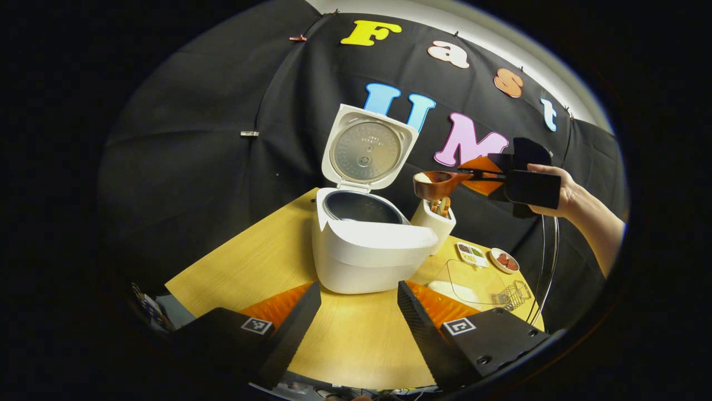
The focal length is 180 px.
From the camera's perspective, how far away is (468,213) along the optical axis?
75.3 cm

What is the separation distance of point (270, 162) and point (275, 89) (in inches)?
17.20

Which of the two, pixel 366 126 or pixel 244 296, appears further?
pixel 366 126

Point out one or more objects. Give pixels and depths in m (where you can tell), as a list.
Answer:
- wooden spoon (436, 183)
- chopstick holder (433, 221): 0.519 m

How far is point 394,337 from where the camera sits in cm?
25.1

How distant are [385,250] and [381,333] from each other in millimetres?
204

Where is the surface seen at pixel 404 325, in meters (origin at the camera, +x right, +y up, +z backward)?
(0.097, -0.290, -0.284)

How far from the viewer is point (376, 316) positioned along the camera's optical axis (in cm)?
30.0

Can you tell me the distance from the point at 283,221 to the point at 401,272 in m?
0.393

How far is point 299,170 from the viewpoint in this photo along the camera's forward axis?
819mm

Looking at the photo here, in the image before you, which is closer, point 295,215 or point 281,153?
point 295,215

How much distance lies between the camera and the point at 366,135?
0.427 metres

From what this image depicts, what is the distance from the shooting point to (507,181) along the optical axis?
8.22 inches

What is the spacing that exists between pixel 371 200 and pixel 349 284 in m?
0.281

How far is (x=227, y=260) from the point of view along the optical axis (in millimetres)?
303

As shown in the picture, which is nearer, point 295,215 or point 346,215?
point 346,215

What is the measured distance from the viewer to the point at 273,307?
9.4cm

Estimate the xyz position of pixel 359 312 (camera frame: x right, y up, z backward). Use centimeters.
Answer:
(0.2, -25.0, -30.2)
